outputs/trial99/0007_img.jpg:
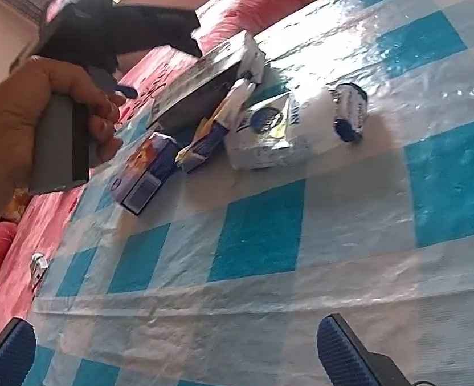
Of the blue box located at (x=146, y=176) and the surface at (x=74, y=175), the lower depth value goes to the surface at (x=74, y=175).
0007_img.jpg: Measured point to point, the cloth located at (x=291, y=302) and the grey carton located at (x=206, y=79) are 21.3 cm apart.
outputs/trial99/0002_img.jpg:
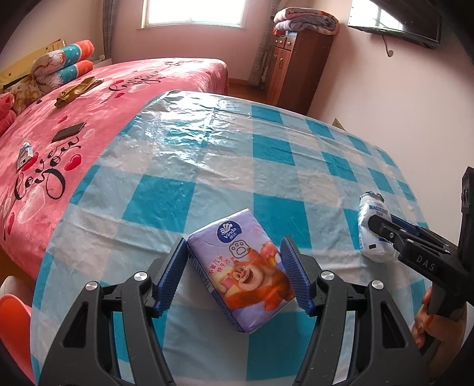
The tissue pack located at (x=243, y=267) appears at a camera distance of 10.1 cm.
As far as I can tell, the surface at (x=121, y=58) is 175.0 cm from the camera.
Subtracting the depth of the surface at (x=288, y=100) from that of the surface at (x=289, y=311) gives -127.3 cm.
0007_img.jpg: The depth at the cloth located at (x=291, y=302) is 14.7 cm.
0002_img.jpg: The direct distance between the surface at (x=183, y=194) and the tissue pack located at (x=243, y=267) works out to 9.1 cm.
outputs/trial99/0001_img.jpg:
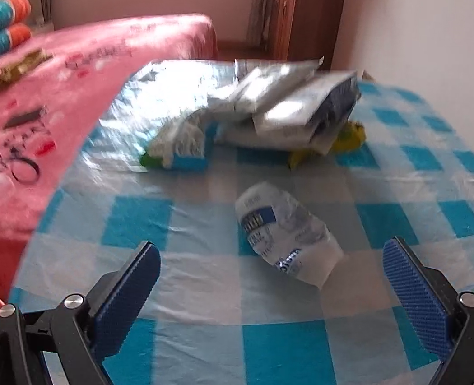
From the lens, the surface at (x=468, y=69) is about 52.5 cm away.
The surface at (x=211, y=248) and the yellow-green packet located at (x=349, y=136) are 16.3 cm apart.
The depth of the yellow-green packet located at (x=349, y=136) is 24.4 cm.
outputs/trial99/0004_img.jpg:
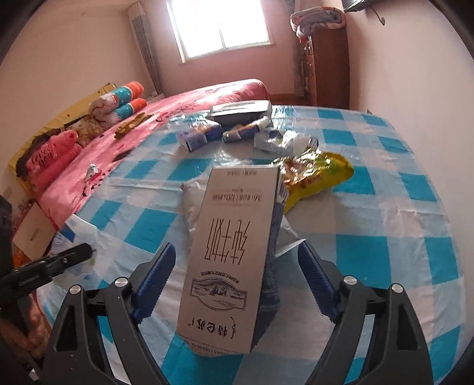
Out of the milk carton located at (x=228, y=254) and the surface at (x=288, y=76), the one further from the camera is the surface at (x=288, y=76).
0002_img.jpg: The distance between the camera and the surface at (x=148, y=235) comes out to 13.0 cm.
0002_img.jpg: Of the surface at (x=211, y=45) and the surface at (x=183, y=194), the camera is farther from the surface at (x=211, y=45).
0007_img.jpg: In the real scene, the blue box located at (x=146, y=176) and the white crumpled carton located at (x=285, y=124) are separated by 14.2 cm, point to point.
